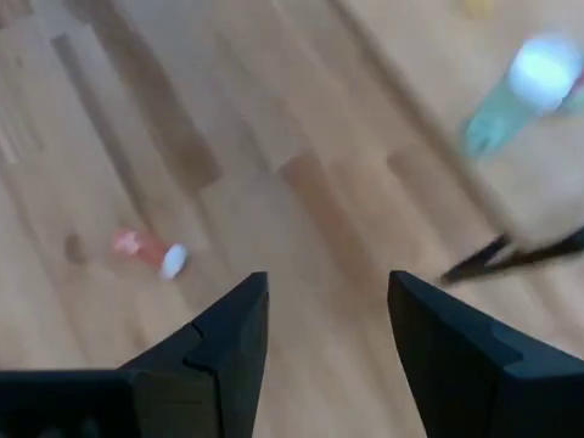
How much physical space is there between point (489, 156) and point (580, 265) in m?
0.214

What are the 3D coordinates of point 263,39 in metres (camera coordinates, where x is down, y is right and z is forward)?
(-0.187, -0.029, 0.409)

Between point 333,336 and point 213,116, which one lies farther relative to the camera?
point 213,116

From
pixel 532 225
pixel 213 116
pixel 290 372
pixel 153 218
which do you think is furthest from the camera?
pixel 213 116

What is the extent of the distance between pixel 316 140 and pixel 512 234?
0.700 ft

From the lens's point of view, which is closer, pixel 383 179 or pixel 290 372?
pixel 290 372

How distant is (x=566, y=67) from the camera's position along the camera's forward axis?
0.518 ft

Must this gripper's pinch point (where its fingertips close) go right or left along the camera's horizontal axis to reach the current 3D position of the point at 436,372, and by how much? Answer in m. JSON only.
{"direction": "right", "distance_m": 0.017}

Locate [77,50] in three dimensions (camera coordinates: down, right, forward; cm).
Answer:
(-17.5, -22.3, 40.9)

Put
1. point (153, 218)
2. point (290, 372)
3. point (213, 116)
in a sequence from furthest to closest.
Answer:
point (213, 116) → point (153, 218) → point (290, 372)

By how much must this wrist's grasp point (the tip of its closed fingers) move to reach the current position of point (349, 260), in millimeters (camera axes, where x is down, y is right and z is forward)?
(19, 40, 244)

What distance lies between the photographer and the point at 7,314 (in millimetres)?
345

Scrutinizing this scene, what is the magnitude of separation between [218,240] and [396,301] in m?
0.276

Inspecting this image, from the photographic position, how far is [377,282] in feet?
1.143

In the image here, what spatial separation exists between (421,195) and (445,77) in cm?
15.2

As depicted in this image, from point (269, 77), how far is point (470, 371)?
1.237 feet

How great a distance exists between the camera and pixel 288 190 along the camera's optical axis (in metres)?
0.370

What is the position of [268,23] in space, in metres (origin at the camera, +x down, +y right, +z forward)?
(-0.206, -0.025, 0.414)

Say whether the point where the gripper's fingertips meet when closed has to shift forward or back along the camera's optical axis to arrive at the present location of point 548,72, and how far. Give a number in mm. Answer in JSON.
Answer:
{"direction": "forward", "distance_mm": 49}

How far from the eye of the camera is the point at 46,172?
1.237ft

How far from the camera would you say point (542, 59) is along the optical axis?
16.0cm

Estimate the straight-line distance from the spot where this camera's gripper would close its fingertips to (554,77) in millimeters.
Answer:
131

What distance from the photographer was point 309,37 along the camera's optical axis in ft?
1.343

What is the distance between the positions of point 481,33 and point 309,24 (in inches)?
8.59

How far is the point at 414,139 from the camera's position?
0.381 m

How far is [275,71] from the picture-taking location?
40.0 cm

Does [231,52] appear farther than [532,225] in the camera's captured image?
Yes
